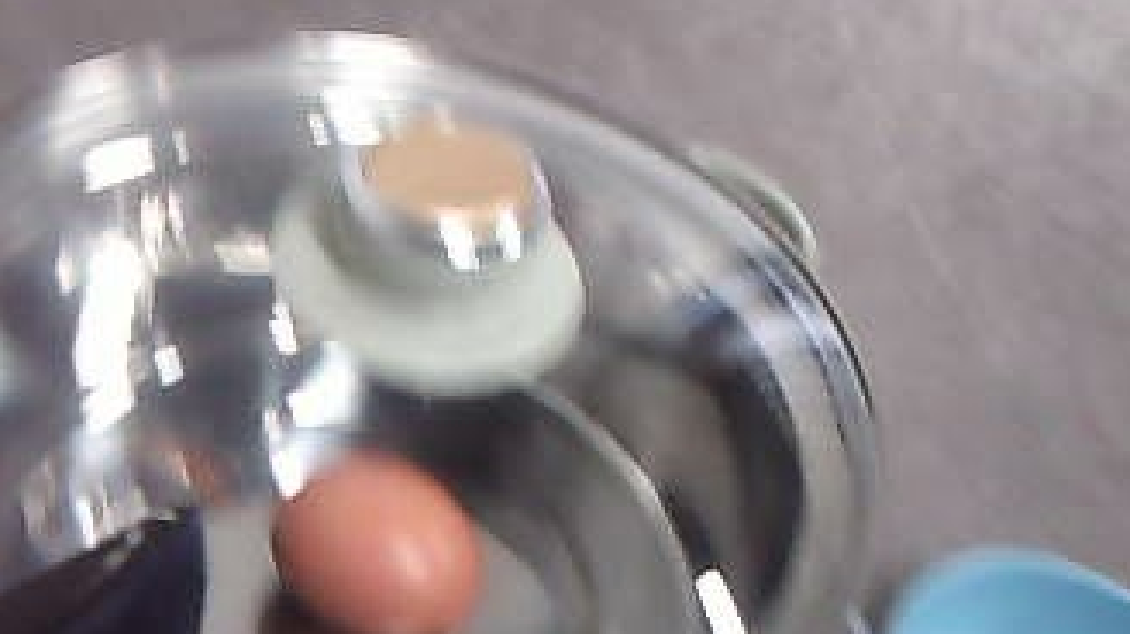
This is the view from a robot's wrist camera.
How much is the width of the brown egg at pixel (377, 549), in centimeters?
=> 5.7 cm
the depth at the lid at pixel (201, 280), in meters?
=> 0.419 m
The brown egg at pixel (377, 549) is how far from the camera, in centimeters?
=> 41.3 cm
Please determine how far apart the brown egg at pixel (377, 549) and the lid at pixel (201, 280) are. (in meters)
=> 0.086 m
